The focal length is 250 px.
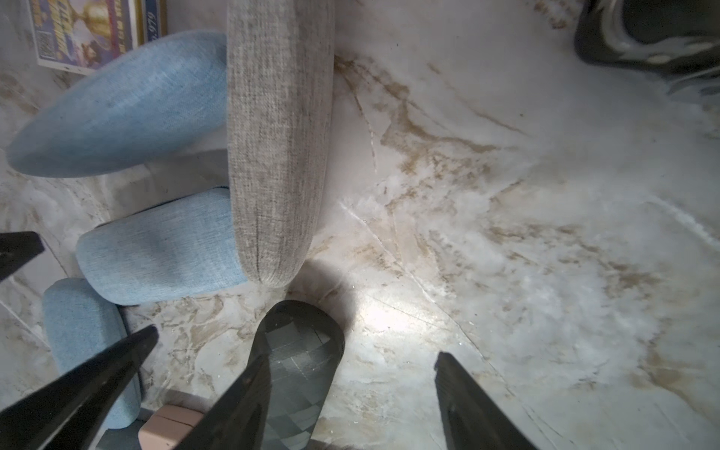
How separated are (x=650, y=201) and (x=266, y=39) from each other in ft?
0.607

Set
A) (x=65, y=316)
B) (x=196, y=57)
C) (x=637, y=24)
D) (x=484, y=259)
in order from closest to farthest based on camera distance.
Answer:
(x=637, y=24) < (x=196, y=57) < (x=484, y=259) < (x=65, y=316)

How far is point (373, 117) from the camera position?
144 millimetres

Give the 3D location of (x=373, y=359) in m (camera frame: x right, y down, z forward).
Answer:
(0.014, 0.095, 0.189)

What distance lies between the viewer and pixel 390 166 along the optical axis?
14.9 centimetres

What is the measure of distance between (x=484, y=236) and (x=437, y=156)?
0.051 meters

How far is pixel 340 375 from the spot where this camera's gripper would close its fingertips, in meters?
0.124

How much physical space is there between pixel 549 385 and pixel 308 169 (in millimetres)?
193

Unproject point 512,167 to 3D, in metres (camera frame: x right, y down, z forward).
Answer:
(0.083, -0.028, 0.134)

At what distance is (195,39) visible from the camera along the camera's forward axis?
11.0 cm

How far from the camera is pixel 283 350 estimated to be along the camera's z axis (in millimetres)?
160

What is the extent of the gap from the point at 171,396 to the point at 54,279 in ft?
0.551

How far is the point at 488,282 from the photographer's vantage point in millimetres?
153

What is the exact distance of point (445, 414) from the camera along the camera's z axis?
87mm

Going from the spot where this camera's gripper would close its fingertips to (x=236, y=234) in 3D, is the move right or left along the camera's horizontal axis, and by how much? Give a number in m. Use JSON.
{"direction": "left", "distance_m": 0.053}

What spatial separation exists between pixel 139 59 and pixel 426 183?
5.72 inches

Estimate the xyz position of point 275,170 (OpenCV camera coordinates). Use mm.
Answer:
(-32, -20, 102)

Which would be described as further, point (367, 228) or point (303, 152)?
point (367, 228)

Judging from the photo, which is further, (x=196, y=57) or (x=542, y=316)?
(x=542, y=316)

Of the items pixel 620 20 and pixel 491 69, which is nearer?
pixel 620 20

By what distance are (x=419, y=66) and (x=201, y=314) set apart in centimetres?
24.3

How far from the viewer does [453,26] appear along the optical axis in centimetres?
12.4

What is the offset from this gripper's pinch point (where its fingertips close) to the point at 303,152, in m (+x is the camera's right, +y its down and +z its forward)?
(-0.022, -0.079, 0.012)

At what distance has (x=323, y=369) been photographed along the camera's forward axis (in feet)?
0.534

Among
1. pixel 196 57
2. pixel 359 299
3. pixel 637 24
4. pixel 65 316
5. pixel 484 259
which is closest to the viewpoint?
pixel 637 24

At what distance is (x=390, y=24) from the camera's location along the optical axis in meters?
0.130

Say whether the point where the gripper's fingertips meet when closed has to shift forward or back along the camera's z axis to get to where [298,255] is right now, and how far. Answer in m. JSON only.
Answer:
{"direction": "forward", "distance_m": 0.028}
